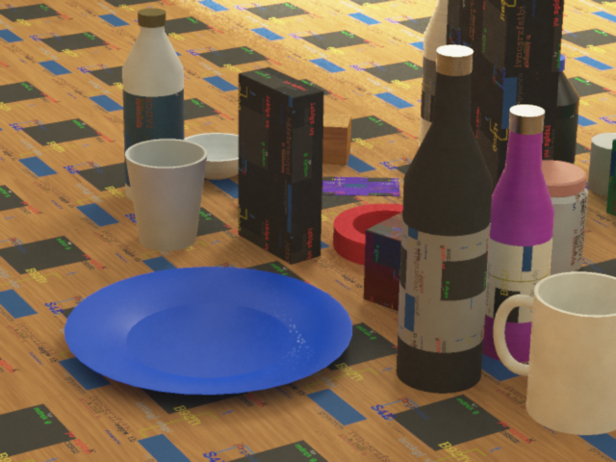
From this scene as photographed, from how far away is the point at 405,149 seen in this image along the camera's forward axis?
2130mm

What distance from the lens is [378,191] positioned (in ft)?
6.580

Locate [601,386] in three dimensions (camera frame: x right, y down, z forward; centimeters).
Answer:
(24.3, 12.9, 149.3)

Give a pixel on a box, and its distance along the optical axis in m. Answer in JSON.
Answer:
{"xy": [280, 164], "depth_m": 1.792}

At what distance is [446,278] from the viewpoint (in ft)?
5.019

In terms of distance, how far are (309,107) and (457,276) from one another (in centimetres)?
31.1

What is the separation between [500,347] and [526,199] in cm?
13.2

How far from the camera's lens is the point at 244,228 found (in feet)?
6.146

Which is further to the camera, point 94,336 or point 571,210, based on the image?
point 571,210

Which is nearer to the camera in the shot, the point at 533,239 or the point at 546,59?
the point at 533,239

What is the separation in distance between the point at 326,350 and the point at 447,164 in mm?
222

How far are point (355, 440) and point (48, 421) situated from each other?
26.0 cm

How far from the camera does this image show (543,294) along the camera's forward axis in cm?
153.5

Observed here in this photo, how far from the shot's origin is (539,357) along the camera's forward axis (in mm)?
1508

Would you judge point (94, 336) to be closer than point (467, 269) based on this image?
No

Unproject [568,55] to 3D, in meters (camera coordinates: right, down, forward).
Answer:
(0.359, -0.242, 2.480)

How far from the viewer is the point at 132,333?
5.456 ft

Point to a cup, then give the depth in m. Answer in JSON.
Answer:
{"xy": [166, 191], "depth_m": 1.811}

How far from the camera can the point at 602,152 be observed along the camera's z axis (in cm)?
198.8
